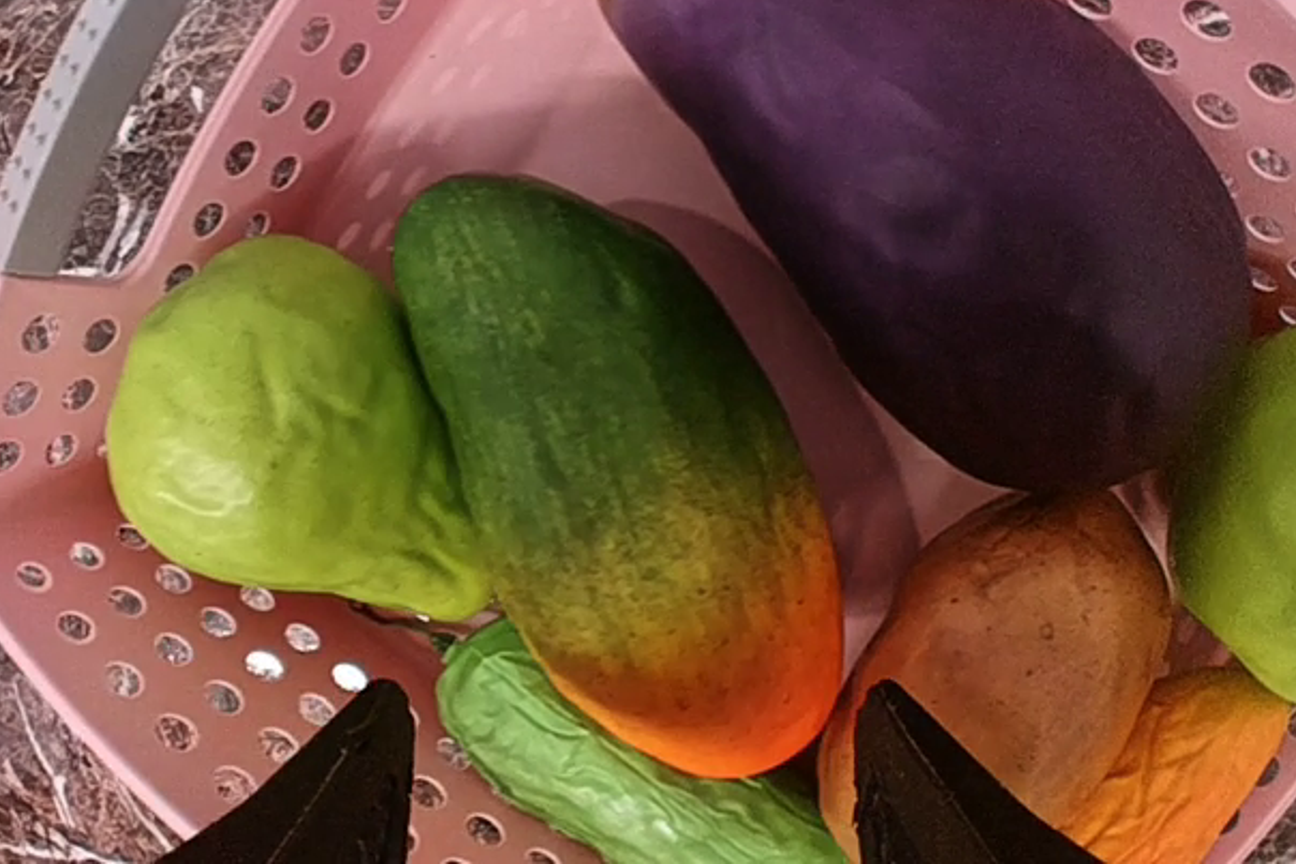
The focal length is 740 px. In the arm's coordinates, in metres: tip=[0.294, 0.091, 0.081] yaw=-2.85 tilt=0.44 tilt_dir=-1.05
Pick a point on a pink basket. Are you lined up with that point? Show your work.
Pink basket: pixel (464, 54)
Going straight down, the gripper lands at: (643, 689)
Offset right in the picture ≈ -0.047 m
Offset up in the picture ≈ 0.121 m
Picture right, in the arm's axes = (cos(yaw), sin(yaw)) = (cos(-2.85), sin(-2.85)) = (-0.958, -0.287)
Picture up, in the arm's axes = (-sin(yaw), cos(yaw)) = (0.287, -0.958)
Move = offset right × picture right + offset up × picture up = -0.047 × (-0.958, -0.287) + 0.121 × (0.287, -0.958) = (0.080, -0.102) m
New position = tip + move = (0.294, 0.091) + (0.080, -0.102) = (0.374, -0.011) m
Length of the move = √(0.080² + (-0.102)²) = 0.130 m
Lined up (within 0.02 m)? 0.130 ≥ 0.02, so no
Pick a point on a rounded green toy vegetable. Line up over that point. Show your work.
Rounded green toy vegetable: pixel (282, 451)
Going straight down, the gripper lands at: (643, 689)
Offset right in the picture ≈ -0.058 m
Offset up in the picture ≈ 0.036 m
Picture right, in the arm's axes = (cos(yaw), sin(yaw)) = (cos(-2.85), sin(-2.85)) = (-0.958, -0.287)
Picture up, in the arm's axes = (-sin(yaw), cos(yaw)) = (0.287, -0.958)
Move = offset right × picture right + offset up × picture up = -0.058 × (-0.958, -0.287) + 0.036 × (0.287, -0.958) = (0.066, -0.018) m
New position = tip + move = (0.294, 0.091) + (0.066, -0.018) = (0.360, 0.073) m
Length of the move = √(0.066² + (-0.018)²) = 0.068 m
Already lined up (within 0.02 m)? 0.068 ≥ 0.02, so no
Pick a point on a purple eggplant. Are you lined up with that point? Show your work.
Purple eggplant: pixel (1007, 230)
Going straight down, the gripper lands at: (643, 689)
Offset right in the picture ≈ 0.050 m
Offset up in the picture ≈ 0.068 m
Picture right, in the arm's axes = (cos(yaw), sin(yaw)) = (cos(-2.85), sin(-2.85)) = (-0.958, -0.287)
Picture up, in the arm's axes = (-sin(yaw), cos(yaw)) = (0.287, -0.958)
Move = offset right × picture right + offset up × picture up = 0.050 × (-0.958, -0.287) + 0.068 × (0.287, -0.958) = (-0.028, -0.079) m
New position = tip + move = (0.294, 0.091) + (-0.028, -0.079) = (0.266, 0.012) m
Length of the move = √((-0.028)² + (-0.079)²) = 0.084 m
Lined up (within 0.02 m)? 0.084 ≥ 0.02, so no
